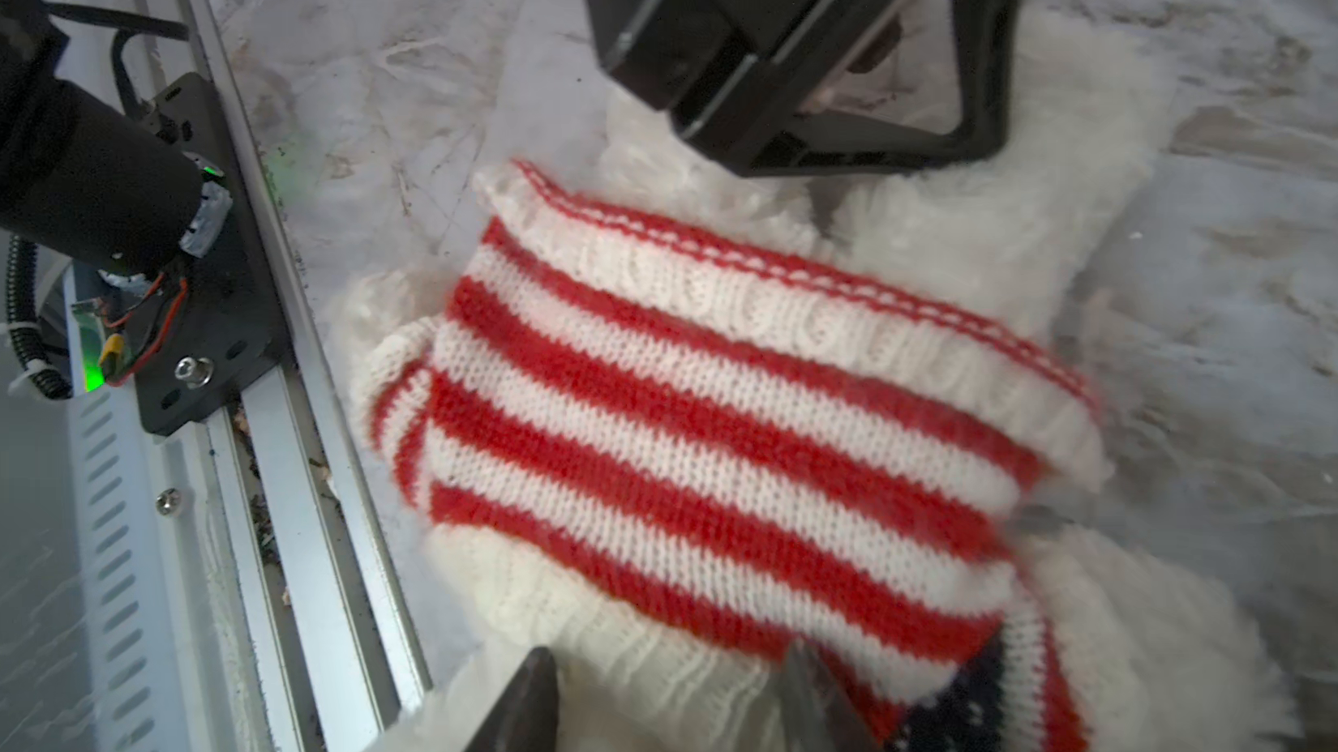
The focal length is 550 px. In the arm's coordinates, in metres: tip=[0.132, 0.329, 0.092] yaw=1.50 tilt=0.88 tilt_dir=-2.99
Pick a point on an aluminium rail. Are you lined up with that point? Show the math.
Aluminium rail: pixel (276, 471)
Where the gripper would land if lowered vertically: (665, 673)
Offset right in the image ≈ -0.184 m
Offset up in the image ≈ 0.057 m
Image right, in the arm's axes = (cos(yaw), sin(yaw)) = (cos(1.50), sin(1.50)) = (0.071, 0.997)
Image up, in the arm's axes = (-sin(yaw), cos(yaw)) = (-0.997, 0.071)
Move = offset right × image right + offset up × image up = -0.184 × (0.071, 0.997) + 0.057 × (-0.997, 0.071) = (-0.070, -0.179) m
Goal = tip + move = (0.132, 0.329) + (-0.070, -0.179) = (0.062, 0.150) m
Length of the move = √((-0.070)² + (-0.179)²) = 0.192 m
Lined up (within 0.02 m)? 0.192 ≥ 0.02, so no
